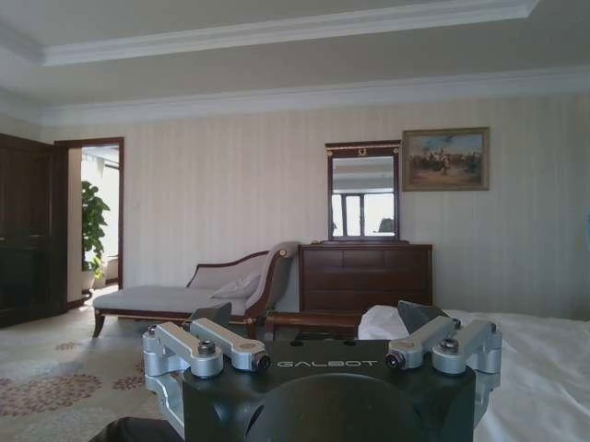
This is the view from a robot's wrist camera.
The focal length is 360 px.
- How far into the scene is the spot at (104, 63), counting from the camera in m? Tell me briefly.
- 3.1 m or so.
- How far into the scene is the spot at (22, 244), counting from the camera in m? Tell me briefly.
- 3.9 m or so.
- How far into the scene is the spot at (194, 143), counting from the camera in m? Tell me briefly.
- 4.0 m or so.
